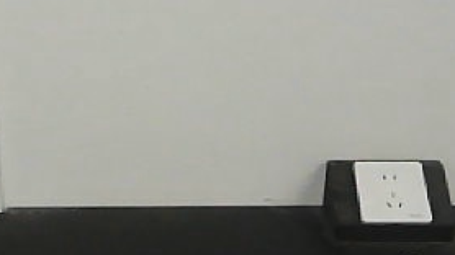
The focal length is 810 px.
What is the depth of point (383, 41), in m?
0.97
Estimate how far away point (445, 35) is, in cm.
97.8
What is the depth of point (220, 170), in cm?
104.6
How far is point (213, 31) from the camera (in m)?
0.97
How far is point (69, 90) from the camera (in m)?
1.00
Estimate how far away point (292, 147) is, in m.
1.03
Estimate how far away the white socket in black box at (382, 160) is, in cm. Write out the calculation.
Opposite edges: (326, 161), (437, 159)
Actual size ≈ 14.3 cm
Size in the image = √((437 − 326)² + (161 − 159)²) = 111 px
Depth = focal length × actual size / size in the image = 810 × 14.3 / 111 = 104.4 cm
